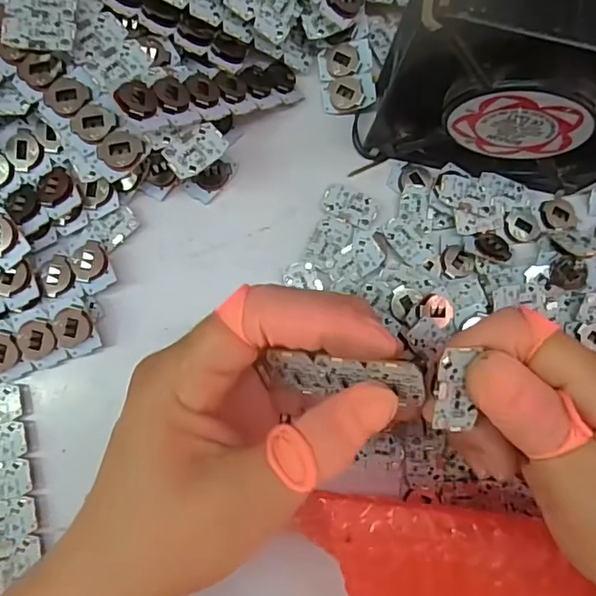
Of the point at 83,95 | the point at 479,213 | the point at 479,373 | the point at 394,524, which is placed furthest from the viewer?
the point at 479,213

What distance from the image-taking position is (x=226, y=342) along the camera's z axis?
167 mm

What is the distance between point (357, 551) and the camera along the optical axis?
19.8 centimetres

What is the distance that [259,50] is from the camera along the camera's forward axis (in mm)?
276

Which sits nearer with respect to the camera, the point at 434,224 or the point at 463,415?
the point at 463,415

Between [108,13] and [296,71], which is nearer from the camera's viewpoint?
[108,13]

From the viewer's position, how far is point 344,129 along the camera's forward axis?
290 millimetres

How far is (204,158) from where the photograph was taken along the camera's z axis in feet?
0.801

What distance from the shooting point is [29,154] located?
261mm

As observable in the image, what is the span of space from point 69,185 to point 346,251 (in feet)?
0.470

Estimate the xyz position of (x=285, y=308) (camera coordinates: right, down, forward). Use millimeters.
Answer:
(-4, 3, 162)

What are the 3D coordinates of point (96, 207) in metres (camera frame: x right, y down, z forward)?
(-0.103, -0.046, 0.264)

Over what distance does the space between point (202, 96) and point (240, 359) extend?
141 millimetres

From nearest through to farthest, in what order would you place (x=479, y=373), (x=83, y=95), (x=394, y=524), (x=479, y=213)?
(x=479, y=373) → (x=394, y=524) → (x=83, y=95) → (x=479, y=213)

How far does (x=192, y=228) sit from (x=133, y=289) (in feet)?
0.147

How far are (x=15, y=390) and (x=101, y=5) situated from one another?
7.59 inches

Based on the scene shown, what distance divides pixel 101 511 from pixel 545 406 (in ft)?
0.492

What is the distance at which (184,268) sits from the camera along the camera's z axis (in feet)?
0.888

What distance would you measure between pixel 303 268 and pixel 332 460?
12.9 cm

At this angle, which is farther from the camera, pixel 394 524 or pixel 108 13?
pixel 108 13

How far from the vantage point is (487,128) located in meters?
0.234

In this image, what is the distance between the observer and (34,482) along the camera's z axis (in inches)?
9.93

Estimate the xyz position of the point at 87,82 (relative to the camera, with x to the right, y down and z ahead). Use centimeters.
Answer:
(-9.8, -10.1, 24.2)
